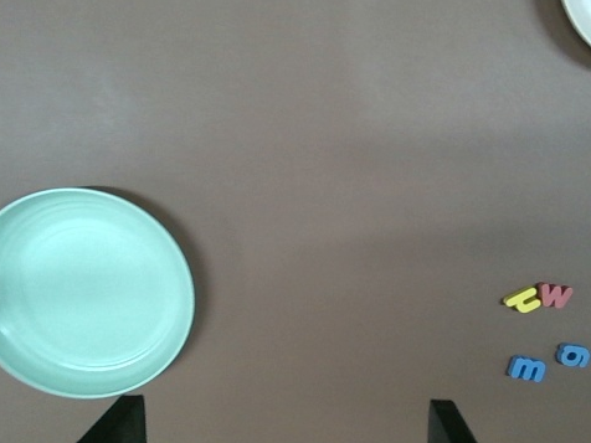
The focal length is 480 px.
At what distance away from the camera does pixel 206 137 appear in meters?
0.443

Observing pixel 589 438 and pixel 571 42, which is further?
pixel 589 438

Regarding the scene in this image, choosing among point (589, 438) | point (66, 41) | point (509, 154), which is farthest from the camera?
point (589, 438)

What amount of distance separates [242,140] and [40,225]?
198 millimetres

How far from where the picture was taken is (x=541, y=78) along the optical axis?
0.450 metres

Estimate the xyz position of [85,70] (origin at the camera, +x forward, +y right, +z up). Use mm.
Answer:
(428, -181, 130)

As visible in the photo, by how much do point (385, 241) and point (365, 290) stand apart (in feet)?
0.177

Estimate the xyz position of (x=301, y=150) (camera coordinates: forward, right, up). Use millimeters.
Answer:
(449, 6, 65)

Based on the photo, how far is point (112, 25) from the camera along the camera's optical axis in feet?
1.386

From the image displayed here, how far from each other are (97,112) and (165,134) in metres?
0.061

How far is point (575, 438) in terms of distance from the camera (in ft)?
1.726

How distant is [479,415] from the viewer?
512 millimetres

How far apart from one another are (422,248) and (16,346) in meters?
0.399

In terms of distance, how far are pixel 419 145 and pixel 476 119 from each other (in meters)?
0.060

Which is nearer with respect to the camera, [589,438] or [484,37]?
[484,37]

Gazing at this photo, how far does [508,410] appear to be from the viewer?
513 mm

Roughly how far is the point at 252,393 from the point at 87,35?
1.208 ft

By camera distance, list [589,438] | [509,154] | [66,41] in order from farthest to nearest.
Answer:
[589,438] > [509,154] > [66,41]

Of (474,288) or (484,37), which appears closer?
(484,37)

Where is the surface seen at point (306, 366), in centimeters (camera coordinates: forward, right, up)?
(48.9, 1.1, -14.9)

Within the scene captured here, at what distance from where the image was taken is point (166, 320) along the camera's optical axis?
1.522ft

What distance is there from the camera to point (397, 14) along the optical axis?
1.421 feet

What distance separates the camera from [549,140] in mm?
462
